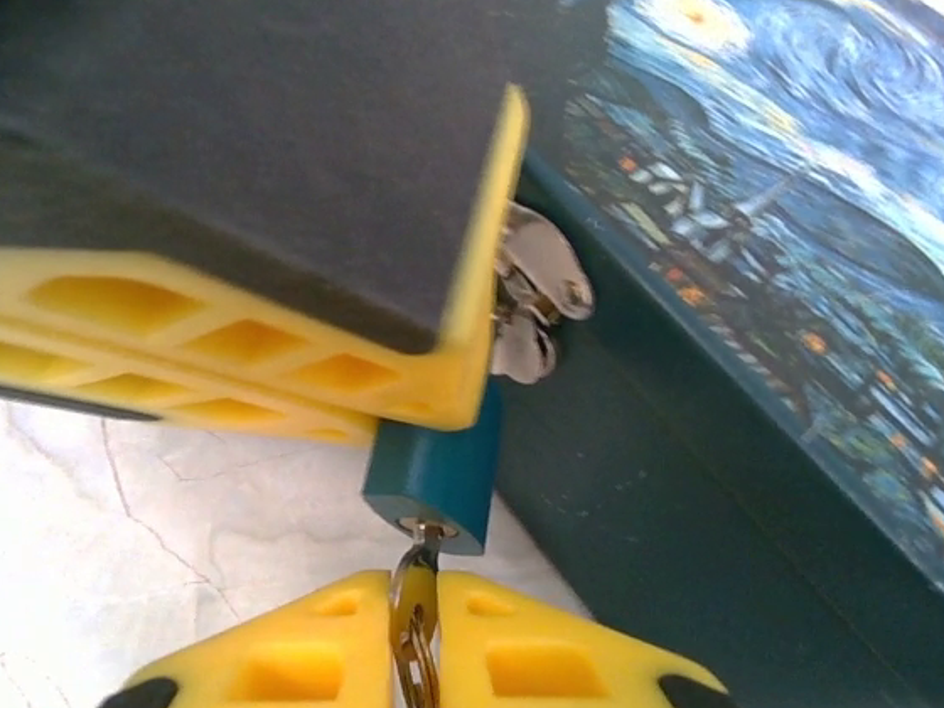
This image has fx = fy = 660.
**Figure out the distance from the fingertips to the little metal latch.
(A) 134 mm
(B) 50 mm
(C) 82 mm
(D) 219 mm**
B

